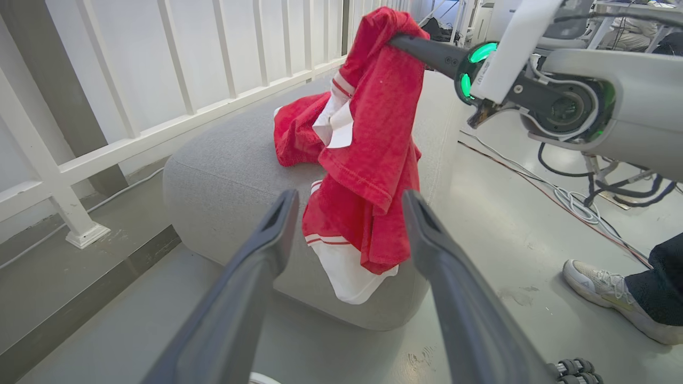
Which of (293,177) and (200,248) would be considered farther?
(200,248)

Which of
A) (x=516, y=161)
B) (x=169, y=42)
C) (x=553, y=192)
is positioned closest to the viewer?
(x=169, y=42)

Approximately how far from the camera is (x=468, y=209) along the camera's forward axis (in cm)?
93.5

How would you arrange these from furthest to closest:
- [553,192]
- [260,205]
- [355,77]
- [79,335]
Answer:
[553,192]
[79,335]
[260,205]
[355,77]

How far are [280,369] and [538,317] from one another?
60.8cm

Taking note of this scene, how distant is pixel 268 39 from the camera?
1.185 metres

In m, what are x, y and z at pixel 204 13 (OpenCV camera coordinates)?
(-0.485, -0.603, 0.893)

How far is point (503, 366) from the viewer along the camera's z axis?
0.049 meters

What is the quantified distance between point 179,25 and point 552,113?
1.046 meters

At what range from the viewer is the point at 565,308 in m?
0.638

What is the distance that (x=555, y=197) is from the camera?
3.445 feet

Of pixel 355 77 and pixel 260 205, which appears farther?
pixel 260 205

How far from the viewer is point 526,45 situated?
152 millimetres

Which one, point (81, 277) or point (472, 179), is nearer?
point (81, 277)

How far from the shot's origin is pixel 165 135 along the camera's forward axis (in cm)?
73.9

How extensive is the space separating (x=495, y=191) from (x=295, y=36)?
1.229 m

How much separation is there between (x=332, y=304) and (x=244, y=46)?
3.536 feet

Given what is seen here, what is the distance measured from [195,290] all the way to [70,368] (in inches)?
9.72

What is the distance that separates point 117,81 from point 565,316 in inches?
48.41

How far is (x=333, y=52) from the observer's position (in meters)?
1.888

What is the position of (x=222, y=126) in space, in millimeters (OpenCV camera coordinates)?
(-258, -124, 560)

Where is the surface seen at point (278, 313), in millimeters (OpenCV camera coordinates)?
(-141, 289, 573)

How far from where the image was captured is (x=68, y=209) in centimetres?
55.8
